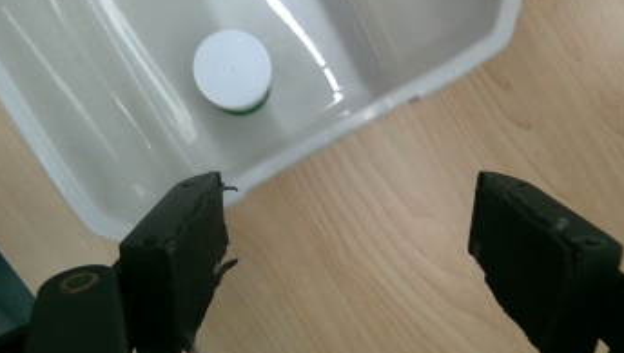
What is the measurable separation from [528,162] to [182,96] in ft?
0.810

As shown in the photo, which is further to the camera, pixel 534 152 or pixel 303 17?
pixel 534 152

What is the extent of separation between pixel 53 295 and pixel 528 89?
305 mm

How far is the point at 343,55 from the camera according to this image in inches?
10.36

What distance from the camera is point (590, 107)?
0.286 meters

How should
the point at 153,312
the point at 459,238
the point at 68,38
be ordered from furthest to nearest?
the point at 459,238, the point at 68,38, the point at 153,312

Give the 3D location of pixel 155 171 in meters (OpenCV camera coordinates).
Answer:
(-0.102, -0.004, 0.257)

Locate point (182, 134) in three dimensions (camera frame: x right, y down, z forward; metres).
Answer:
(-0.084, -0.027, 0.257)

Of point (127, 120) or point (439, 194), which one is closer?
point (127, 120)

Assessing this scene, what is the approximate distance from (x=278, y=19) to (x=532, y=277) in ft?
0.752

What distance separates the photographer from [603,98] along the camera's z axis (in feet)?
0.941

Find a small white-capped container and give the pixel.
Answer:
(231, 71)

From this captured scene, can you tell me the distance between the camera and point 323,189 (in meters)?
0.271

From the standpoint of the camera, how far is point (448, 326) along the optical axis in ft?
0.942

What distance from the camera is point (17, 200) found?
25.2 centimetres

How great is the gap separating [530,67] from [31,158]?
342mm

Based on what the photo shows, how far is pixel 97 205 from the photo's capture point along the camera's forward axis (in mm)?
142

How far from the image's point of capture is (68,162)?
0.138m
